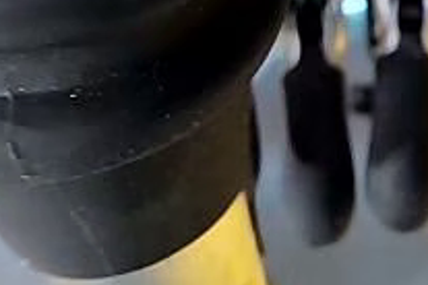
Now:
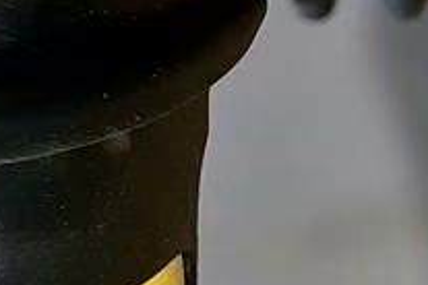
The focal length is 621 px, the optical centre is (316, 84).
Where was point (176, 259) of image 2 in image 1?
on the gripper
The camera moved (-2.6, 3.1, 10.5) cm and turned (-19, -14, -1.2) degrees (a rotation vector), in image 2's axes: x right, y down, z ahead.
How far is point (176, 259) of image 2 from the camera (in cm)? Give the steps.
In image 1: it moves with the camera, so can't triangulate
Depth ≈ 8.8 cm
